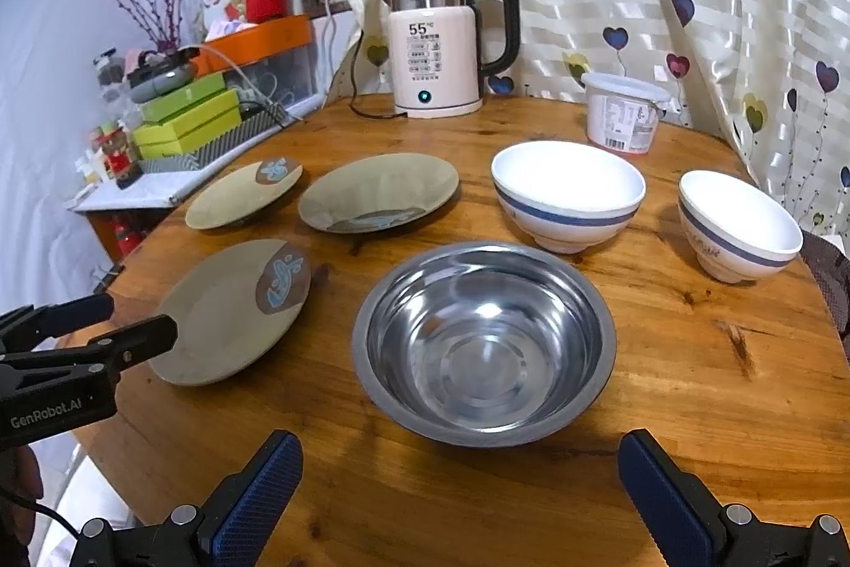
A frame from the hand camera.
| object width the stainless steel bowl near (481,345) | 12.8cm. |
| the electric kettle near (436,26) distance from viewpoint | 40.9cm. |
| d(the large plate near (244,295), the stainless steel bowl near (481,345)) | 18.9cm. |
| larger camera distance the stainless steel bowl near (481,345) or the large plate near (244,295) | The large plate. |
